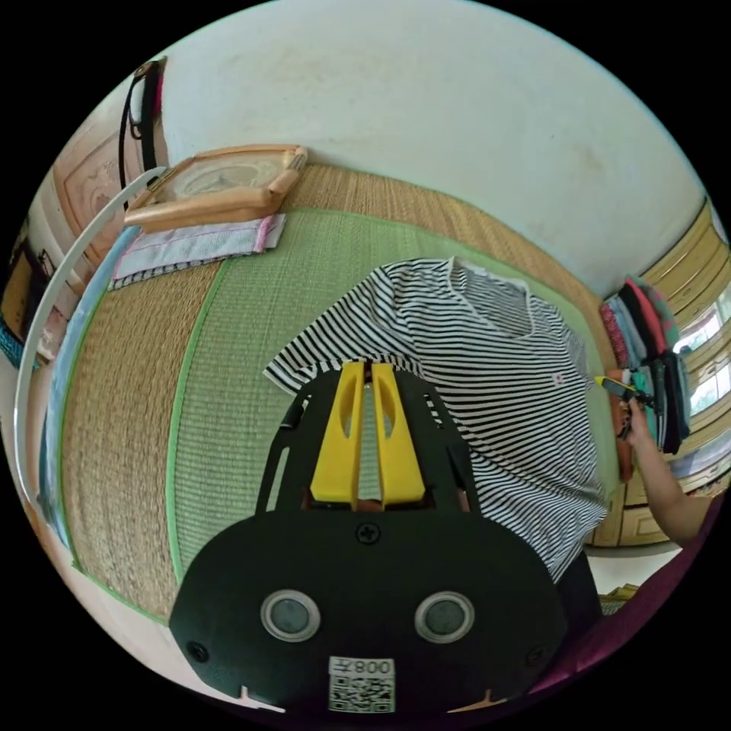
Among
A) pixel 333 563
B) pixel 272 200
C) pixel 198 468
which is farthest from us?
pixel 272 200

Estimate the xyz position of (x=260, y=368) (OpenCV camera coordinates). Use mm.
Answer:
(-163, -8, 300)

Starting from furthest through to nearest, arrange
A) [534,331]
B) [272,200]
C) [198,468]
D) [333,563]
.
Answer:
[534,331]
[272,200]
[198,468]
[333,563]

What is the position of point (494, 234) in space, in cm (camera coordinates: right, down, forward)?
(48.4, -53.4, 64.2)

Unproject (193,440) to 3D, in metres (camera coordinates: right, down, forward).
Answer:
(-0.255, 0.096, 0.241)

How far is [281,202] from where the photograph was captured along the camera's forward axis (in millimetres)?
384

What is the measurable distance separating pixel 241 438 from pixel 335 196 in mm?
633

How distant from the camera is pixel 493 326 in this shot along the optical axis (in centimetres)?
45.8

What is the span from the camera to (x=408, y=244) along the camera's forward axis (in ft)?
1.54

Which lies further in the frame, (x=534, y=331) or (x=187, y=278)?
(x=534, y=331)

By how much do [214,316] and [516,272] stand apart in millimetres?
862

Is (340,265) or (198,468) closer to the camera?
(198,468)

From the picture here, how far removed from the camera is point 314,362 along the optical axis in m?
0.32

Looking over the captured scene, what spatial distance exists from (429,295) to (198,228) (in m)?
0.55

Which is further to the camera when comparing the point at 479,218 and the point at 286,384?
the point at 479,218

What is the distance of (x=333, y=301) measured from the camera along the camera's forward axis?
14.38 inches

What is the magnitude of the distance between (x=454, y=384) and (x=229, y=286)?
45.4 centimetres

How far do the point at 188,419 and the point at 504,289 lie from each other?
0.78 m

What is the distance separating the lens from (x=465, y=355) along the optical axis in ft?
1.34

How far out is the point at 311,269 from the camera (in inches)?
14.85

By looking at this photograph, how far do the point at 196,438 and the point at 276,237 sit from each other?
0.40 m

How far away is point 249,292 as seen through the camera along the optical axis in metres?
0.33

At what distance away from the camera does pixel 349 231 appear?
435 millimetres
